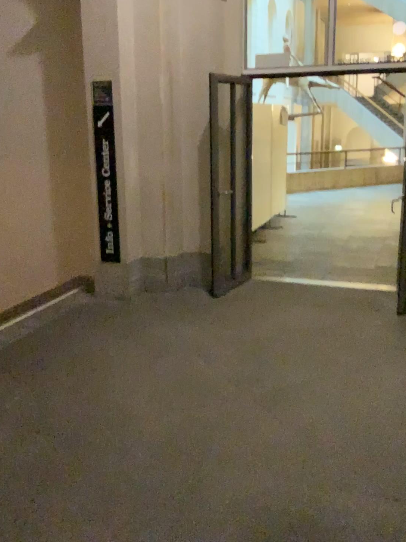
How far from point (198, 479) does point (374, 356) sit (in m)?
1.97

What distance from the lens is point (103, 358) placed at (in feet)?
14.6

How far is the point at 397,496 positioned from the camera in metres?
2.84

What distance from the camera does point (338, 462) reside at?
3.11m

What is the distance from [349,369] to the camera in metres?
4.20

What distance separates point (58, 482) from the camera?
2.98 m

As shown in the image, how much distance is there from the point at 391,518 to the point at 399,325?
255 cm

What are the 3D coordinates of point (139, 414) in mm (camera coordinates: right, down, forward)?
(-378, 859, 3610)

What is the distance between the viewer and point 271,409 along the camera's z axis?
3.67m

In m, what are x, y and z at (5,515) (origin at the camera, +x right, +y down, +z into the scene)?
(-0.89, 1.10, 2.74)

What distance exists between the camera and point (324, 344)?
4.66 m

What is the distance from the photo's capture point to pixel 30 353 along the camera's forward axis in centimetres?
456

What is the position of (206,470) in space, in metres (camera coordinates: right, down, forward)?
(0.02, 1.00, 3.05)

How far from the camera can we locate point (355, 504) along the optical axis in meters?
2.78
